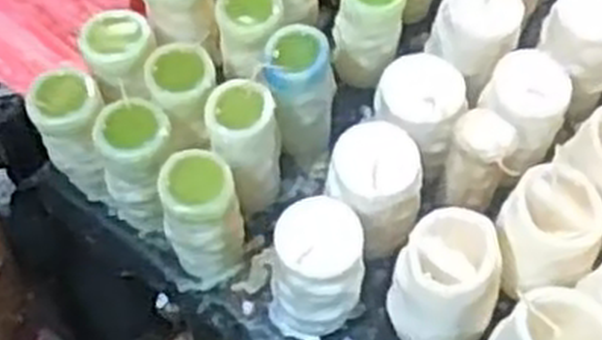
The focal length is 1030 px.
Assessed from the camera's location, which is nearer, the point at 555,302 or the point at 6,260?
the point at 555,302

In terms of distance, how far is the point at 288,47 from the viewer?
2.422 feet

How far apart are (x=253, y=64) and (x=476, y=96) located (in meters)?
0.167

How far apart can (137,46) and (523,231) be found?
30.3cm

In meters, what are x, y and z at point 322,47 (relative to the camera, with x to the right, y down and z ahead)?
(0.015, -0.088, 0.745)

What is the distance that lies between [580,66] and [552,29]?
3.4 cm

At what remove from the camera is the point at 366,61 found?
802mm

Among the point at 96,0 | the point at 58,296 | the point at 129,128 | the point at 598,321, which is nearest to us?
the point at 598,321

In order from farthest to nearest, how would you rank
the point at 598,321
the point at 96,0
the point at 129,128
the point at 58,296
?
the point at 58,296 > the point at 96,0 > the point at 129,128 > the point at 598,321

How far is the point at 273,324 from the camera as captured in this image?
0.755 meters

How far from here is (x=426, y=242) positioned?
0.672 meters

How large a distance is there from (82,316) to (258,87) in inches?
16.98

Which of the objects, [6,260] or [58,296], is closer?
[6,260]

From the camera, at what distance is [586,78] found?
0.766 meters

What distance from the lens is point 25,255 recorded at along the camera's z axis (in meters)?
0.905

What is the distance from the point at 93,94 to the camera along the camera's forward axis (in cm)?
73.3

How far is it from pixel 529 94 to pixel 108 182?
0.309m

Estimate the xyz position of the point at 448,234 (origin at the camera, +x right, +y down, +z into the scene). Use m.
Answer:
(0.096, 0.042, 0.672)

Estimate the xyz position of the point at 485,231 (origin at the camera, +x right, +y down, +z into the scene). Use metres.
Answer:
(0.121, 0.040, 0.668)

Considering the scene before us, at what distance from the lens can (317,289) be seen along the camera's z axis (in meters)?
0.661

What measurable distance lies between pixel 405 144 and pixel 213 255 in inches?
6.13

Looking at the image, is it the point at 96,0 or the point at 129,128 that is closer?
the point at 129,128

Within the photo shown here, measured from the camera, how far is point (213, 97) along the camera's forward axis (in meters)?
0.721
